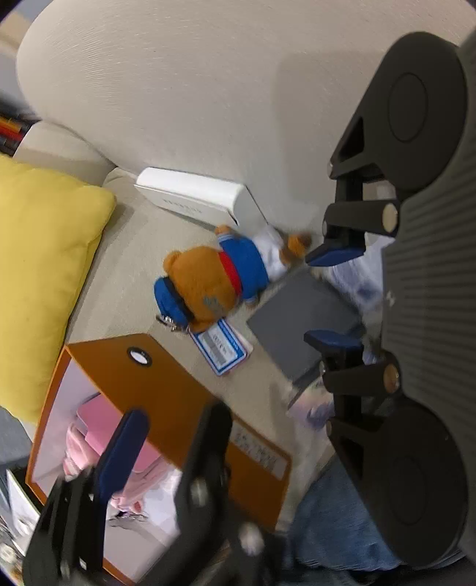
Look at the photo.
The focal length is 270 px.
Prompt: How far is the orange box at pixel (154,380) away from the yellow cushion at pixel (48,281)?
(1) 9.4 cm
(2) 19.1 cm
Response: (2) 19.1 cm

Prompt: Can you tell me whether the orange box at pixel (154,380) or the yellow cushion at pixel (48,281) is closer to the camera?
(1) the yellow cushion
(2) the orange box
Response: (2) the orange box

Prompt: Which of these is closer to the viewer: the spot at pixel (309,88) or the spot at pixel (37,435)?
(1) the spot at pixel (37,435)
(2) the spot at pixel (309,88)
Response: (2) the spot at pixel (309,88)

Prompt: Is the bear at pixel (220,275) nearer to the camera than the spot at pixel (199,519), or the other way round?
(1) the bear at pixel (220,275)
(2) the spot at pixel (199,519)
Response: (2) the spot at pixel (199,519)

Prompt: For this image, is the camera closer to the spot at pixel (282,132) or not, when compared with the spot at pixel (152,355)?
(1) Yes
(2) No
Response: (1) Yes

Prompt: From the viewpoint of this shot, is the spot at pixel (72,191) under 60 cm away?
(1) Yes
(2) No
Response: (1) Yes

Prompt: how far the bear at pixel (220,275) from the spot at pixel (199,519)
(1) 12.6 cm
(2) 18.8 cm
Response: (2) 18.8 cm

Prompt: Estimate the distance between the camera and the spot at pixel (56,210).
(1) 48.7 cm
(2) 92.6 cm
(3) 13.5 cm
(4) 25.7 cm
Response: (4) 25.7 cm

